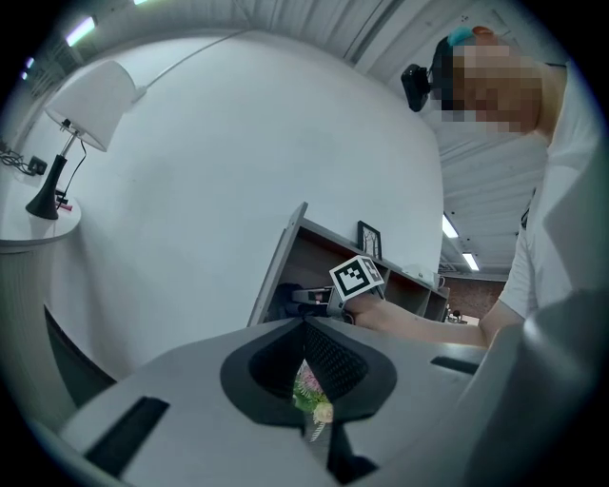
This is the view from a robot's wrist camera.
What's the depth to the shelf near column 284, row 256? 30.7 cm or so.
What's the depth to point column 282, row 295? 36.0 cm or so.
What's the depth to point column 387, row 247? 57.4 cm or so.
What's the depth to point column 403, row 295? 57.0 cm or so.
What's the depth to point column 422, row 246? 66.2 cm or so.
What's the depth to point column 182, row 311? 33.8 cm or so.
